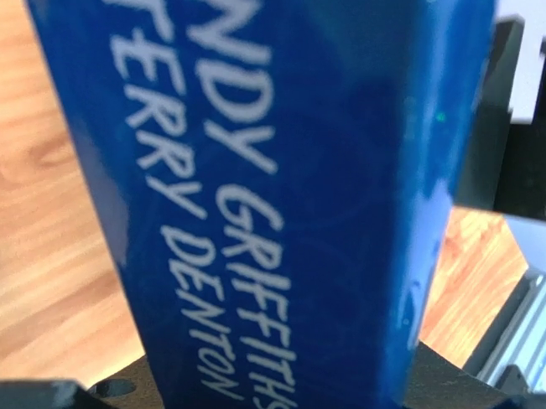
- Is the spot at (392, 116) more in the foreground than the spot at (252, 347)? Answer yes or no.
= yes
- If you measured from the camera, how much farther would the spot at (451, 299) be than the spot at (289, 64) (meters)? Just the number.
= 0.56
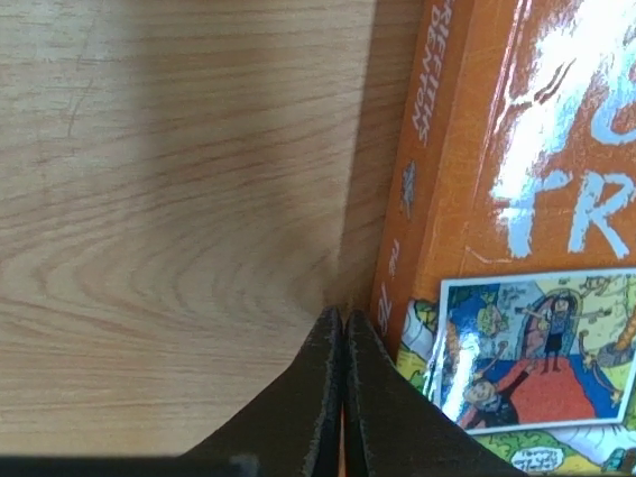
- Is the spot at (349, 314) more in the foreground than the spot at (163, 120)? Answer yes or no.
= no
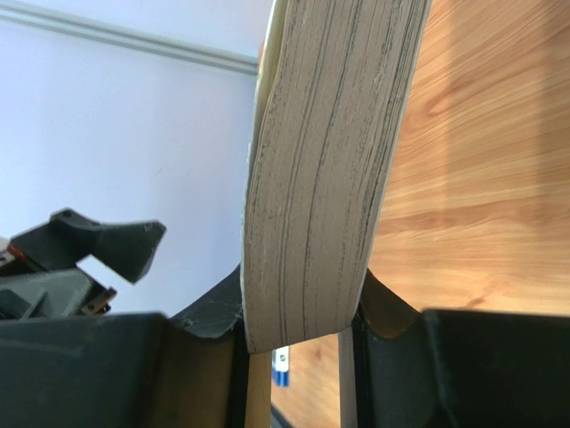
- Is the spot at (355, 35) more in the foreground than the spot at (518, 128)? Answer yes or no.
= yes
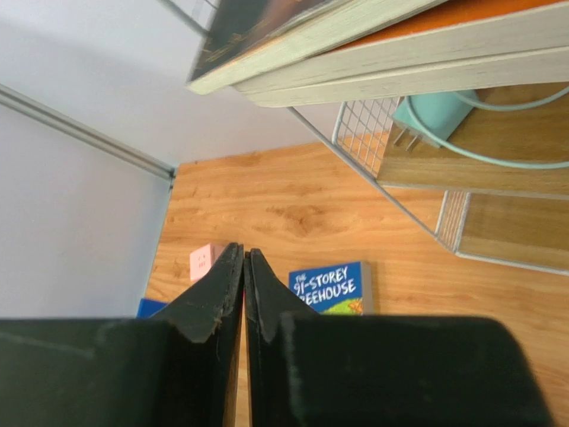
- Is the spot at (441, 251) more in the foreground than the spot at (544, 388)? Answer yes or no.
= no
